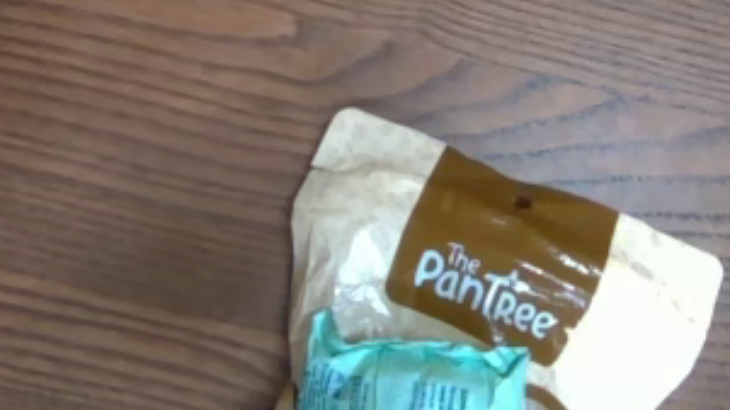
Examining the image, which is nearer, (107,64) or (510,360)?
(510,360)

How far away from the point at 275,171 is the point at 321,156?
2.3 centimetres

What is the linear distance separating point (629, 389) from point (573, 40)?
137 millimetres

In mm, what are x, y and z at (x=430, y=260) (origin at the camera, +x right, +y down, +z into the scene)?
(23, 19, 271)

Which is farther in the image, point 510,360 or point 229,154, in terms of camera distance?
point 229,154

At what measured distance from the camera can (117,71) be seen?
12.33 inches

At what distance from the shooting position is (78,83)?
0.313 meters

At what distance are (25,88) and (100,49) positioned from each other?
0.104ft

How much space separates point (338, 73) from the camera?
31.1 centimetres

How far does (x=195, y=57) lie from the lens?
0.313m

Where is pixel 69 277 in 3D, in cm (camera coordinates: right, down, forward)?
(-11.1, 2.7, 30.8)

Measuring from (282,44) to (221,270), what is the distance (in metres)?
0.090

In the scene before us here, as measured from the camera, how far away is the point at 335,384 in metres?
0.250

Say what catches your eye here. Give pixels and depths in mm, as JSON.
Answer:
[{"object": "snack bag", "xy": [508, 285], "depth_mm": 265}]

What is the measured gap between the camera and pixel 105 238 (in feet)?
1.014

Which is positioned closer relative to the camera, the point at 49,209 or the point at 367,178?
the point at 367,178

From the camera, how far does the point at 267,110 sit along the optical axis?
311mm

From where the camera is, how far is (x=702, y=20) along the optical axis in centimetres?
30.8
